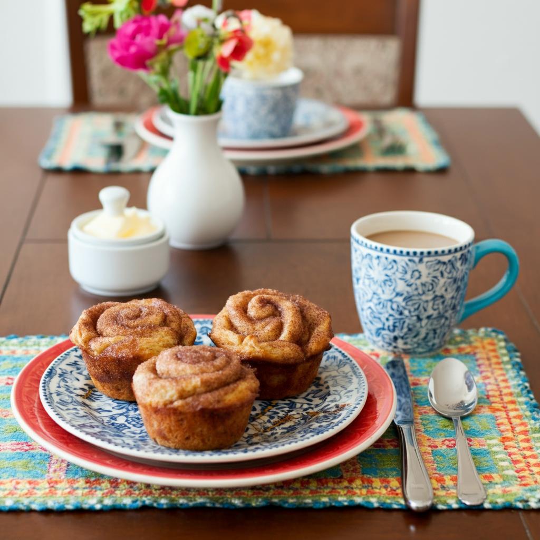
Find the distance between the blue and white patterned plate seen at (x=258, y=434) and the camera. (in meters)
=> The blue and white patterned plate seen at (x=258, y=434) sits about 0.848 m away.
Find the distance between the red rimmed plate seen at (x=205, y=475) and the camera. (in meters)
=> The red rimmed plate seen at (x=205, y=475) sits about 0.793 m away.
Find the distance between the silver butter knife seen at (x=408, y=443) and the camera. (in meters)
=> The silver butter knife seen at (x=408, y=443) sits about 0.860 m away.
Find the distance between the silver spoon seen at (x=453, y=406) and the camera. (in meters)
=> The silver spoon seen at (x=453, y=406) sits about 0.915 m away.
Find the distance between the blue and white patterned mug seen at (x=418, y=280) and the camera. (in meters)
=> The blue and white patterned mug seen at (x=418, y=280) sits about 0.988 m away.
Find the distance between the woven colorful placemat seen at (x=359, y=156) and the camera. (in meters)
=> The woven colorful placemat seen at (x=359, y=156) sits about 1.496 m away.
